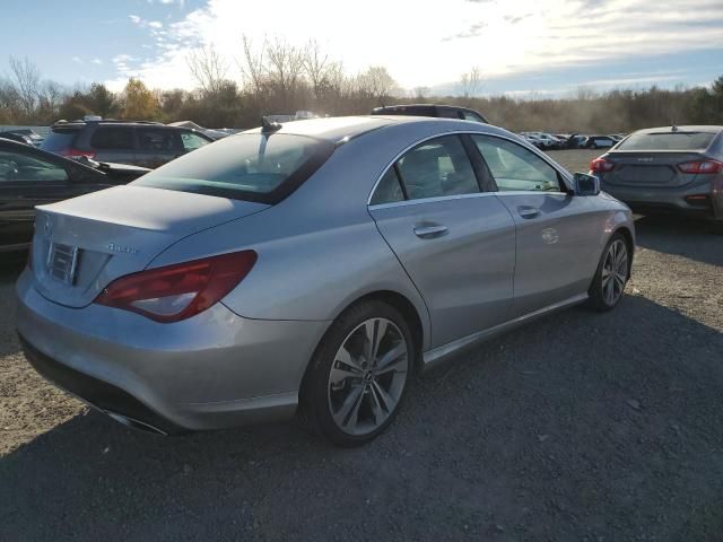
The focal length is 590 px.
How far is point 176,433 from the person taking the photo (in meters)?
2.39

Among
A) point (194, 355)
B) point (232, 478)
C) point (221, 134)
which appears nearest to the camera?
point (194, 355)

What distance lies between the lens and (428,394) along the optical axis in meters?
3.50

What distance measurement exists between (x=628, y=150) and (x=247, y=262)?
24.6 ft

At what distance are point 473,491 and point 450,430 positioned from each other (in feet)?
1.70

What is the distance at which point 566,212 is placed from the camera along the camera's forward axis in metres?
4.14

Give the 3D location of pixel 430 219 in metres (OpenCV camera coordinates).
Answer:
(0.37, -0.27, 3.14)

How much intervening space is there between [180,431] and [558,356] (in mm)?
2634

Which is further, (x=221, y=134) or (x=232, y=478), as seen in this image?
(x=221, y=134)

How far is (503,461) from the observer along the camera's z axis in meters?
2.82

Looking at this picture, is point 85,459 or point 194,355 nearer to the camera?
point 194,355

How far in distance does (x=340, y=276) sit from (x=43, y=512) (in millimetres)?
1555

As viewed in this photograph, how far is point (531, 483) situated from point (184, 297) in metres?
1.70

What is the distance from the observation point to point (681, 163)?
760cm

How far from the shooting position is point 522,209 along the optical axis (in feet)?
12.3

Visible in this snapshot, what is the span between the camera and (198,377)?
229 centimetres

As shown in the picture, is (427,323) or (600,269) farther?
(600,269)

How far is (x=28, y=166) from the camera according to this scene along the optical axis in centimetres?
596

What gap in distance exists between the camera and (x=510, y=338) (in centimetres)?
434

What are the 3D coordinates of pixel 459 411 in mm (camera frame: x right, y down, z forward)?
(541, 779, 3289)

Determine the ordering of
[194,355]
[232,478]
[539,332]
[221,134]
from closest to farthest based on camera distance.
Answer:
[194,355] < [232,478] < [539,332] < [221,134]

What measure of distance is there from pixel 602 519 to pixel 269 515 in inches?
53.3

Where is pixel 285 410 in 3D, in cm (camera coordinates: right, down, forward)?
(-33, 60, 256)
